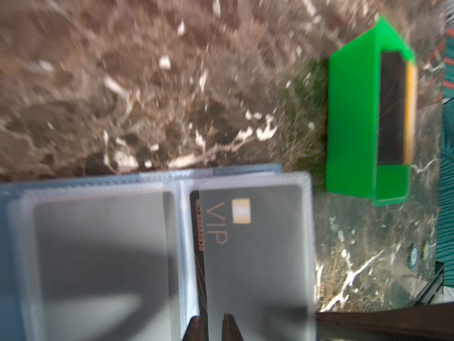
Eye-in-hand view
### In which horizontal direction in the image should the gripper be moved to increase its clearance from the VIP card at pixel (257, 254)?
left

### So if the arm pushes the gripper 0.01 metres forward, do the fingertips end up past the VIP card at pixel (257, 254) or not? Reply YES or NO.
NO

